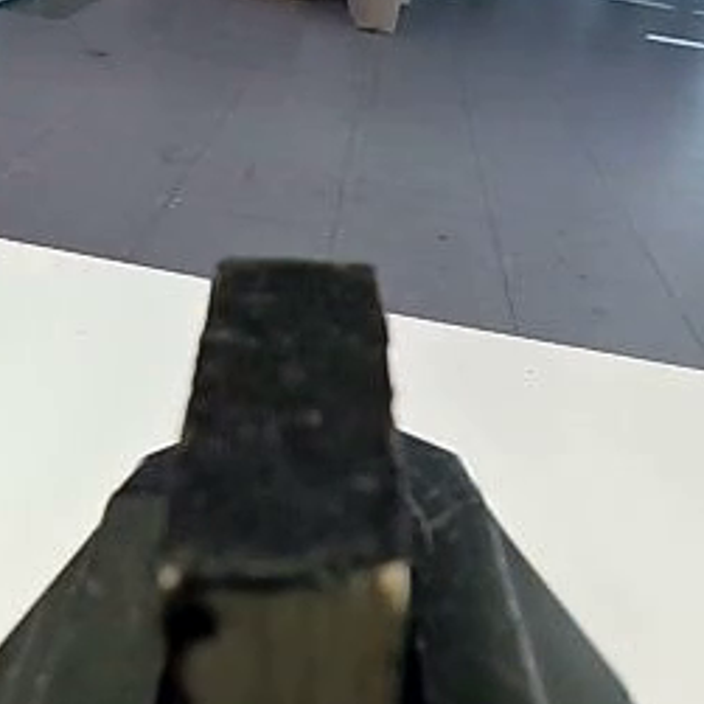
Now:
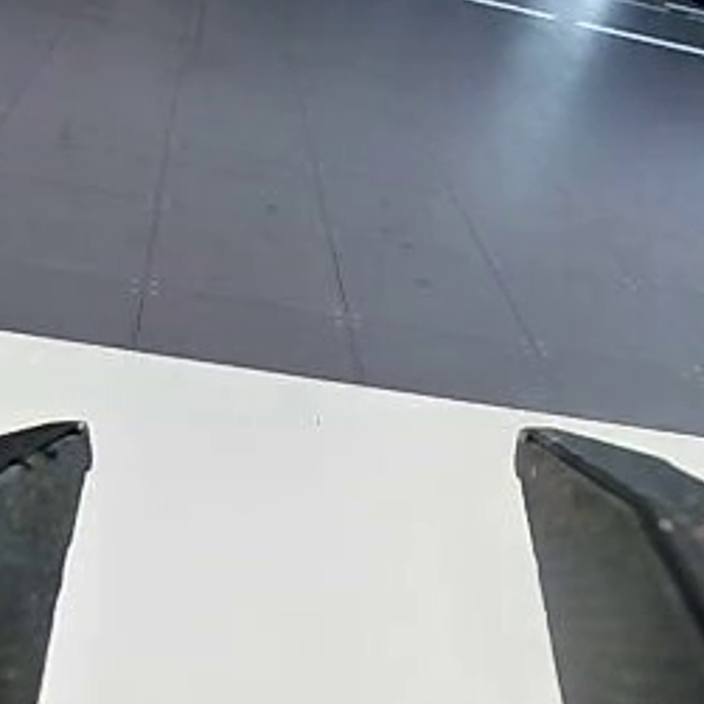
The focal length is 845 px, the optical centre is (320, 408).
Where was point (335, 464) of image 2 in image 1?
[540, 401]
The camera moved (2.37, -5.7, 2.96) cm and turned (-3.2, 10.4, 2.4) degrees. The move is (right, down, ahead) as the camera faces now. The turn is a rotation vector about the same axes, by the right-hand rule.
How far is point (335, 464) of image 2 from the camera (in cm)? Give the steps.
In image 1: (540, 401)
Lens distortion: small
With the camera's turn undone = (540, 401) rotated by (3.2, -10.4, -2.4) degrees = (381, 349)
Disparity in y = 349 - 464 = -115 px
Pixels from centre = 349 - 408 = -59 px
Depth = (focal length * move down - pixels from centre * move ahead) / disparity = (845 * (-5.7) - (-59) * 2.96) / (-115) = (-4816.5 - (-174.64)) / (-115) = -4641.86 / (-115) = 40.4 cm
